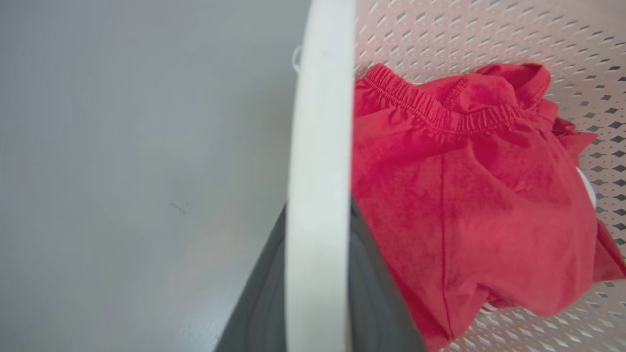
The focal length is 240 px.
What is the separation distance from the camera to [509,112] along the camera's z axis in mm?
131

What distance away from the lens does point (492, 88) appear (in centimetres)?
14.2

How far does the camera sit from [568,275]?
0.12m

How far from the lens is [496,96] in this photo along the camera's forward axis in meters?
0.14
